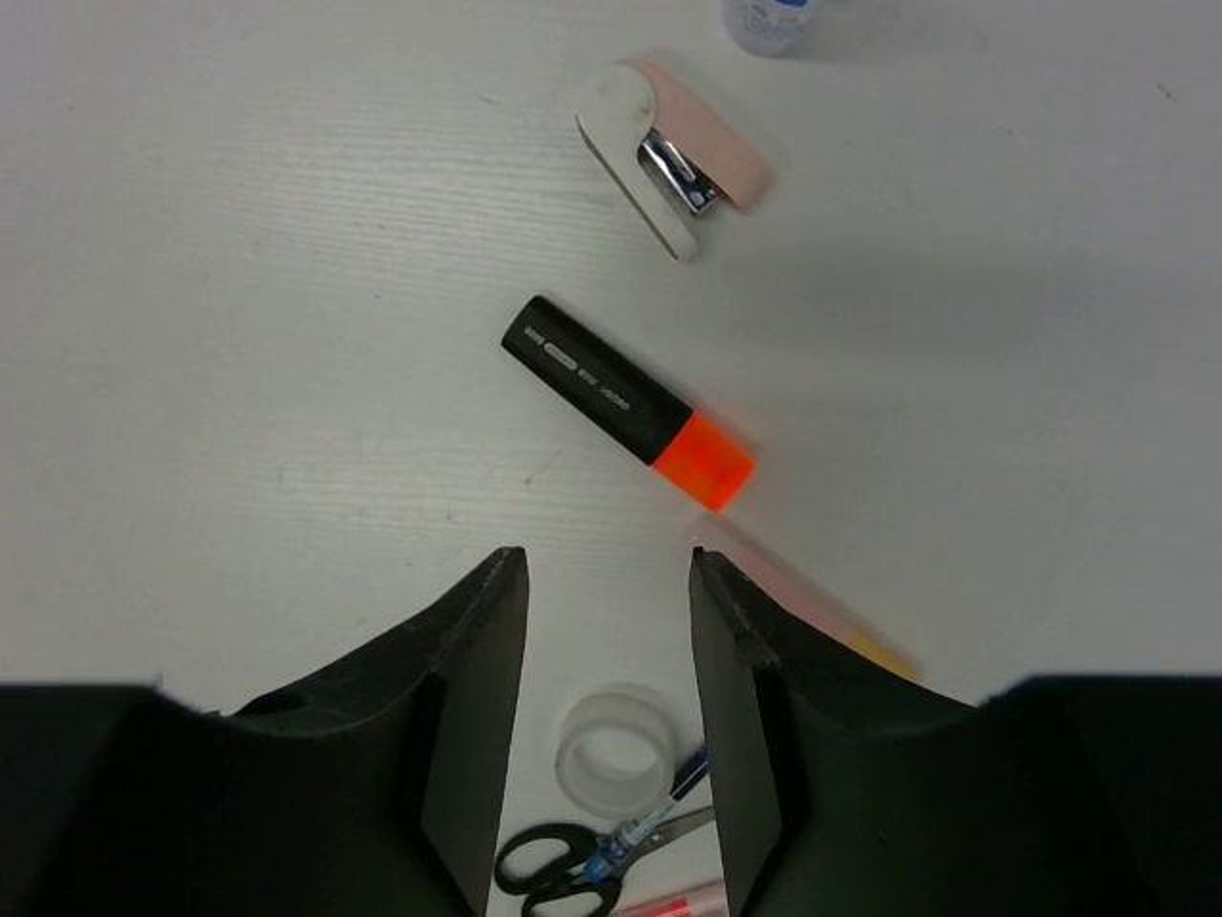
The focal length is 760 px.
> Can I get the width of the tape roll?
Roughly 5 centimeters
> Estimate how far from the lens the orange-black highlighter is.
Roughly 28 centimeters
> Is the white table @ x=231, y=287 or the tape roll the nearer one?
The white table
